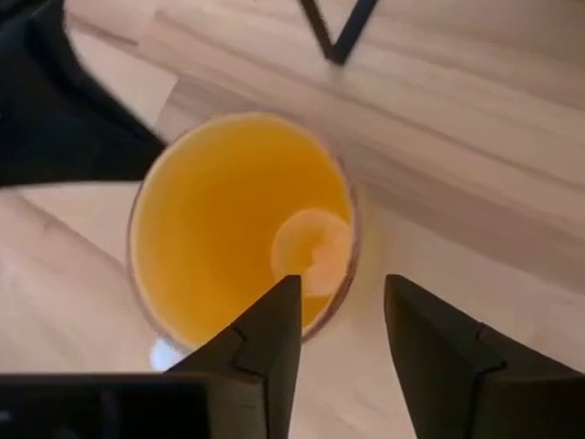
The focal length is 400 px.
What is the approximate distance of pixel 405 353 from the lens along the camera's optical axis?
0.09 m

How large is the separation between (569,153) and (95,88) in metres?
0.23

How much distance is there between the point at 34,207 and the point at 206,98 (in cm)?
16.5

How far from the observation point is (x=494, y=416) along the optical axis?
55mm

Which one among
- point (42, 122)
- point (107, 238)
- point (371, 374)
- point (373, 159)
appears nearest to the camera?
point (42, 122)

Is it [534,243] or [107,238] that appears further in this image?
[107,238]

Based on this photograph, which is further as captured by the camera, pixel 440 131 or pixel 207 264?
pixel 440 131

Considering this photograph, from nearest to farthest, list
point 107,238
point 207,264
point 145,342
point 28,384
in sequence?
point 28,384 → point 207,264 → point 145,342 → point 107,238

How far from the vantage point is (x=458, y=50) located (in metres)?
0.22

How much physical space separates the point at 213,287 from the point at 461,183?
13.8 cm

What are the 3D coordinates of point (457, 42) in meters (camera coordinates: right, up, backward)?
(0.095, 0.102, -0.221)

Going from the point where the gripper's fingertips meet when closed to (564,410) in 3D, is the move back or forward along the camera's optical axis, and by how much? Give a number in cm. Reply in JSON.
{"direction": "back", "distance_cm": 6.7}

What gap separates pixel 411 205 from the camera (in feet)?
0.70

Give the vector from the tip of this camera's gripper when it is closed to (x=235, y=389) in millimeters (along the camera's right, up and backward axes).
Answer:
(-22, 1, 66)

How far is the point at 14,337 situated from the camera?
0.30 metres

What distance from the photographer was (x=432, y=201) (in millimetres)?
211

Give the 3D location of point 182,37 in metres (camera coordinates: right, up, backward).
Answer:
(-0.081, 0.134, -0.293)

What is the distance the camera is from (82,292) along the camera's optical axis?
284 millimetres

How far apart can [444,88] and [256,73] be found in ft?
0.40

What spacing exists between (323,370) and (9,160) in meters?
0.17

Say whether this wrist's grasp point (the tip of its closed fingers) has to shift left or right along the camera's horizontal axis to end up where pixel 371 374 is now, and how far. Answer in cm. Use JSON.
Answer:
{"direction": "right", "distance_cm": 2.6}

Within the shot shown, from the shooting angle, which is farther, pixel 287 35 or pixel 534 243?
pixel 287 35

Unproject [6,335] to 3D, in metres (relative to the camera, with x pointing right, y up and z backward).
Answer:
(-0.213, -0.087, -0.302)

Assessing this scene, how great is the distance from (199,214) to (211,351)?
121mm

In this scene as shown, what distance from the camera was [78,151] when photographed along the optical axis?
16.3 cm

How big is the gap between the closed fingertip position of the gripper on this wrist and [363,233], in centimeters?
11.6

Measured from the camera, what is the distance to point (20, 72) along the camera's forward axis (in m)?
0.14
